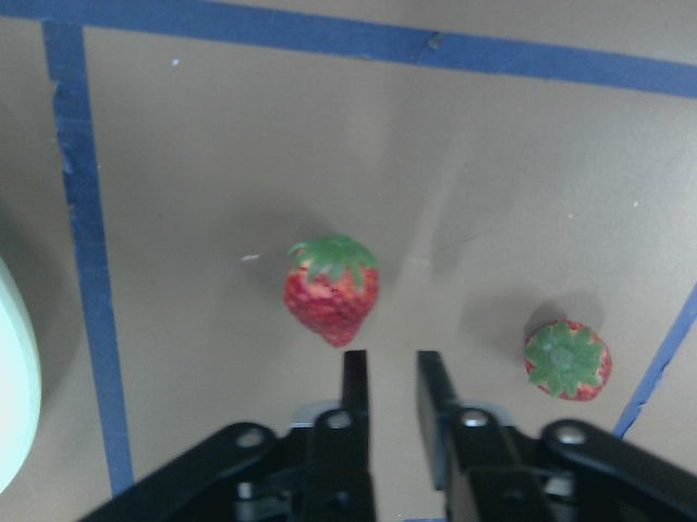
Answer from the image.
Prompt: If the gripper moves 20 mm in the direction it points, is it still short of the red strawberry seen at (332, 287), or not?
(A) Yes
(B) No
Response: B

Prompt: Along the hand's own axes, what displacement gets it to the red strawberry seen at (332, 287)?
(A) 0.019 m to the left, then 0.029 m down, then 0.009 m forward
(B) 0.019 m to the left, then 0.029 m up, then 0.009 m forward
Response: B

